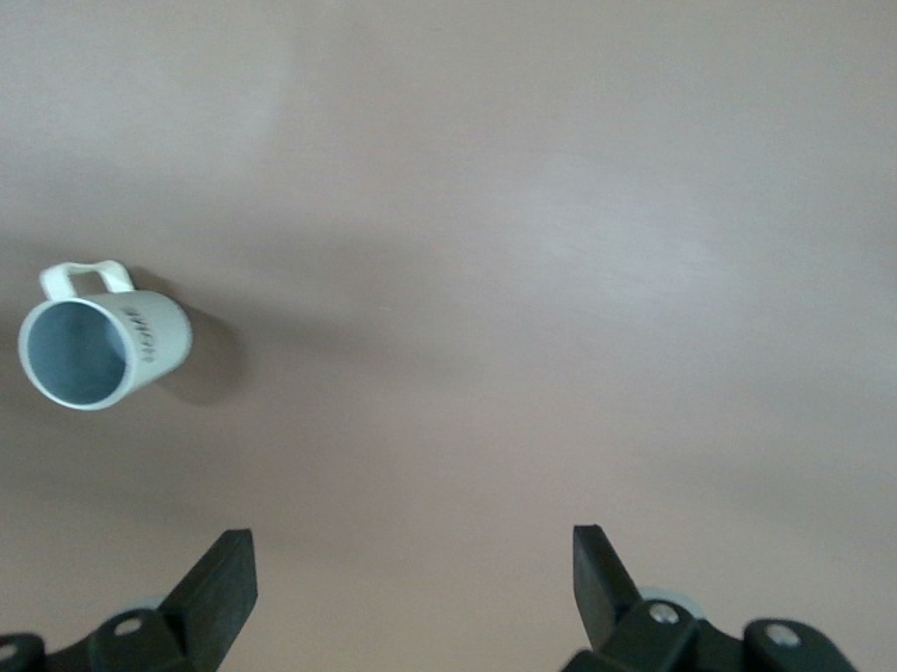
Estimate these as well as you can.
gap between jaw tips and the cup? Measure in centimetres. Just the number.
39.6
